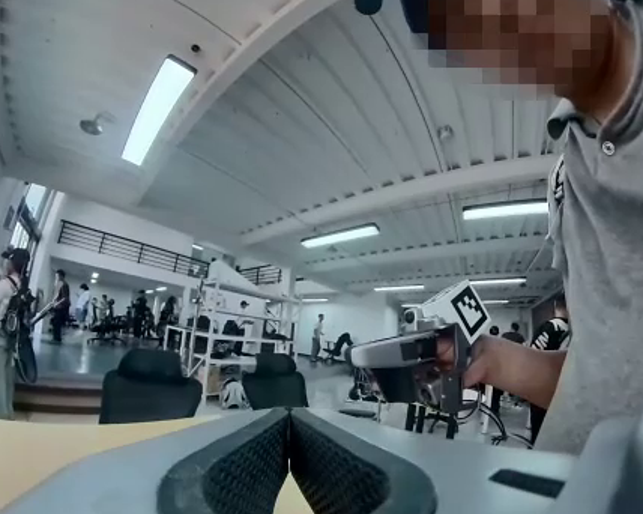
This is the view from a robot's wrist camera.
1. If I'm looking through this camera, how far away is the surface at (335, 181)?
about 258.8 cm
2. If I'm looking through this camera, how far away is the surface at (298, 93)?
about 158.4 cm
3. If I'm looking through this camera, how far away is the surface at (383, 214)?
about 316.8 cm
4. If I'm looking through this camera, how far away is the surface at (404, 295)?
about 496.4 cm
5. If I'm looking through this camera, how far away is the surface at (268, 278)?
about 526.1 cm
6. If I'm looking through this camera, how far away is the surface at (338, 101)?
about 165.0 cm
